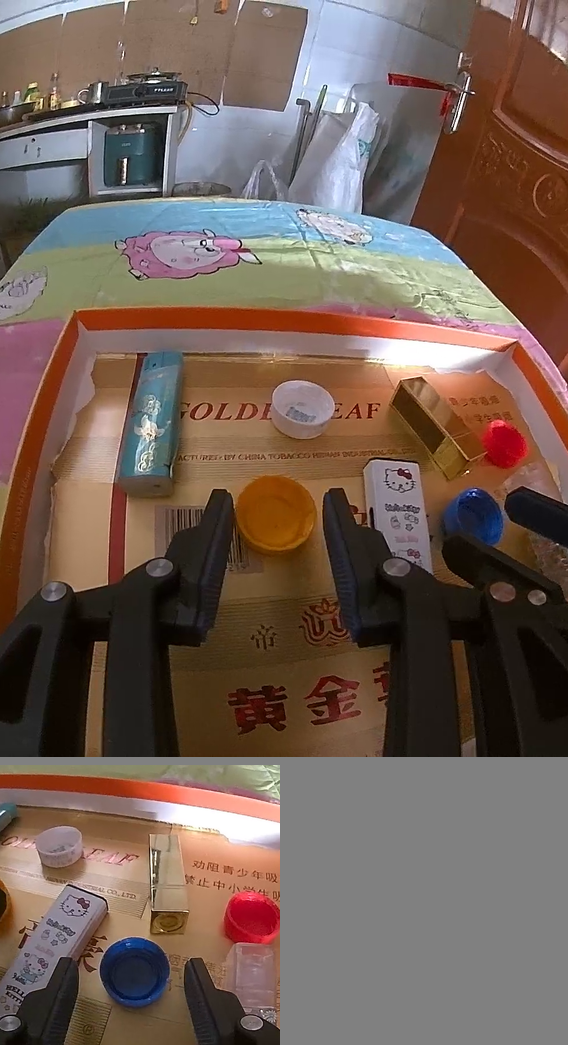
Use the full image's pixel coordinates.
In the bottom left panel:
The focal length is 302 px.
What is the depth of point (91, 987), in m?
0.14
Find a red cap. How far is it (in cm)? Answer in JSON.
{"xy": [252, 917], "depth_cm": 14.9}
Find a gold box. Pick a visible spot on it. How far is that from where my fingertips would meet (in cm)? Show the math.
Where the fingertips would meet: pixel (136, 970), depth ≈ 12.9 cm
Gold box: pixel (167, 885), depth ≈ 14.9 cm
Ahead = object depth − fingertip depth = 14.9 − 12.9 = 2.0 cm
Right of the fingertips ≈ 1.6 cm
Down from the fingertips ≈ -3.7 cm
Distance = √(ahead² + right² + down²) = √(2.0² + 1.6² + (-3.7)²) = 4.5 cm
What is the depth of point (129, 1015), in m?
0.13
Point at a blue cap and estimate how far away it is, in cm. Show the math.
Pixel: (134, 973)
Edges: (134, 936), (134, 1008)
Size in pixels = 1008 − 936 = 72 px
Physical size ≈ 3.2 cm
Distance from the camera = focal length × physical size / size in pixels = 302 × 3.2 / 72 = 13.4 cm
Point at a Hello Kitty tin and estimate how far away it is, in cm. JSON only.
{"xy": [52, 949], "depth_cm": 13.5}
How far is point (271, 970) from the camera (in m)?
0.12
